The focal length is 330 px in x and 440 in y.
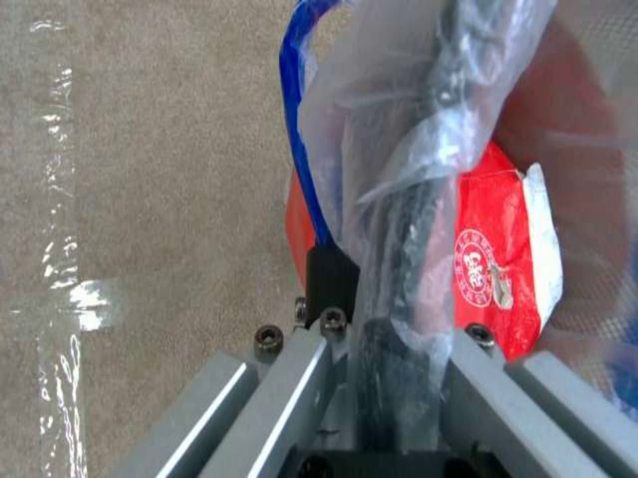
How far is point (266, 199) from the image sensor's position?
1.405ft

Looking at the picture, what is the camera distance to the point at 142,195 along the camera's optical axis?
1.299 feet

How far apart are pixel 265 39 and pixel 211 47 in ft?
0.246

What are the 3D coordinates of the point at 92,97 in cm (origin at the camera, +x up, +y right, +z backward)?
(13.1, -27.9, -39.6)

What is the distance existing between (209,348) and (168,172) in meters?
0.172

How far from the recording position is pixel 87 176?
38.4 cm

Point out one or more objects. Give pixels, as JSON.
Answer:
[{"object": "red-and-white packet", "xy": [495, 265]}, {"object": "crinkly clear bag", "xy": [372, 132]}]

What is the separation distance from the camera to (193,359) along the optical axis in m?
0.389

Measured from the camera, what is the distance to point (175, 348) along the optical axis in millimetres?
385

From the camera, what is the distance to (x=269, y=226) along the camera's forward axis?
1.394ft

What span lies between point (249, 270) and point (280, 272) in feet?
0.131

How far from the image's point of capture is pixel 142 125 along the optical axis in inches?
15.95

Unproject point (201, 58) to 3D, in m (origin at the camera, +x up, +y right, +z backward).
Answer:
(0.181, -0.156, -0.432)

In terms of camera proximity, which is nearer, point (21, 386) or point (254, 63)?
point (21, 386)

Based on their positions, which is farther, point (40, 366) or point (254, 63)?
point (254, 63)

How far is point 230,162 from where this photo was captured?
424 mm
